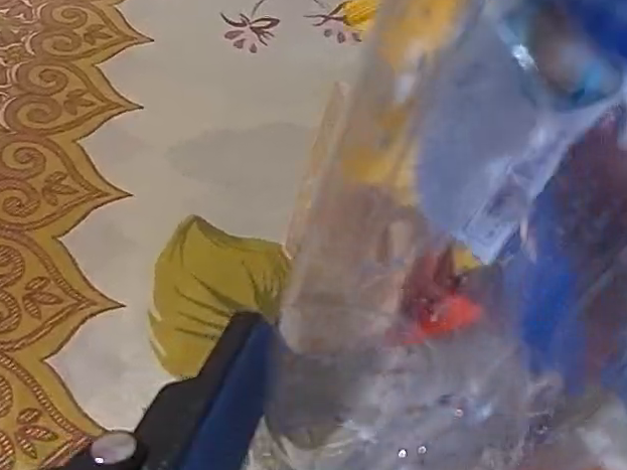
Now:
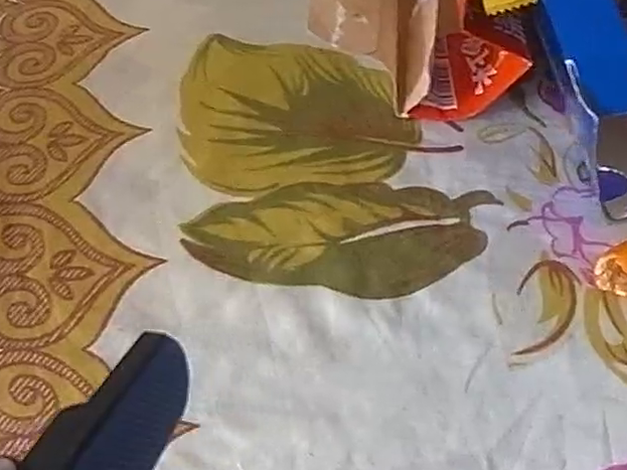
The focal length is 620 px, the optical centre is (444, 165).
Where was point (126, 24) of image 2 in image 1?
[111, 185]
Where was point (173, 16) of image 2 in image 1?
[158, 185]
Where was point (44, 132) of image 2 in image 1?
[21, 283]
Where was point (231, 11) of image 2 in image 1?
[215, 187]
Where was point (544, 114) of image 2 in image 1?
[496, 344]
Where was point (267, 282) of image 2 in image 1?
out of view
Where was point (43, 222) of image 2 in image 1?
[14, 376]
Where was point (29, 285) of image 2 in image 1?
out of view
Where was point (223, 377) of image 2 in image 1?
out of view
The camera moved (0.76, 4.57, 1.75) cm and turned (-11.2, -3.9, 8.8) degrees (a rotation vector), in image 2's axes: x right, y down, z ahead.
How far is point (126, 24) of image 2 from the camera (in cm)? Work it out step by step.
Same point in image 1: (111, 185)
Lens distortion: too large to triangulate
Estimated depth: about 25.9 cm
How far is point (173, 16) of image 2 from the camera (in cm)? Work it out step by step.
Same point in image 1: (158, 185)
Lens distortion: too large to triangulate
Estimated depth: about 26.7 cm
